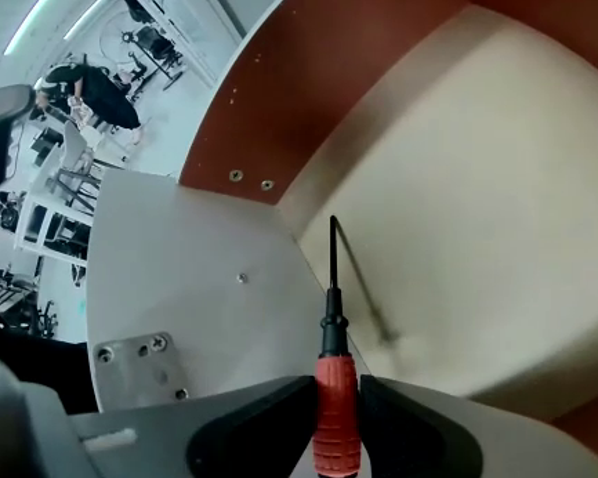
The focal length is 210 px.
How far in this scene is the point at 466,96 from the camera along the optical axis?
0.366 ft

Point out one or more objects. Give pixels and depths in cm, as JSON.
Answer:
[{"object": "open drawer", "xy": [518, 207], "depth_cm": 8.5}, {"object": "screwdriver", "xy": [337, 416], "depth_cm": 7.9}]

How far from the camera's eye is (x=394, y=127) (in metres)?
0.149

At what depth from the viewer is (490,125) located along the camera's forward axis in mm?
100

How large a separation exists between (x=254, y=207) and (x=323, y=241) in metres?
0.077

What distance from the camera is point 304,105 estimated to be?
0.531 ft

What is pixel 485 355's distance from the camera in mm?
84

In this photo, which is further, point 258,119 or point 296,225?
point 296,225

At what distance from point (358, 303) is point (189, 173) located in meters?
0.172

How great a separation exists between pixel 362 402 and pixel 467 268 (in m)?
0.101

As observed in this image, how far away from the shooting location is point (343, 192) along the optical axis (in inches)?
6.91

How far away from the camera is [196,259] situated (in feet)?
0.446

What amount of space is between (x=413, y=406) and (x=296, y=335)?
0.097 metres

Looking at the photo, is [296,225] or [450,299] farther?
[296,225]

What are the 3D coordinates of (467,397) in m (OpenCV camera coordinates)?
(0.108, 0.102, 0.084)

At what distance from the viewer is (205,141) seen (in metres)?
0.156

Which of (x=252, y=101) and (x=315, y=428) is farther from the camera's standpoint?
(x=252, y=101)

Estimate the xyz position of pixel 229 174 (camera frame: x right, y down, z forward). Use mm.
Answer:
(-61, -57, 185)
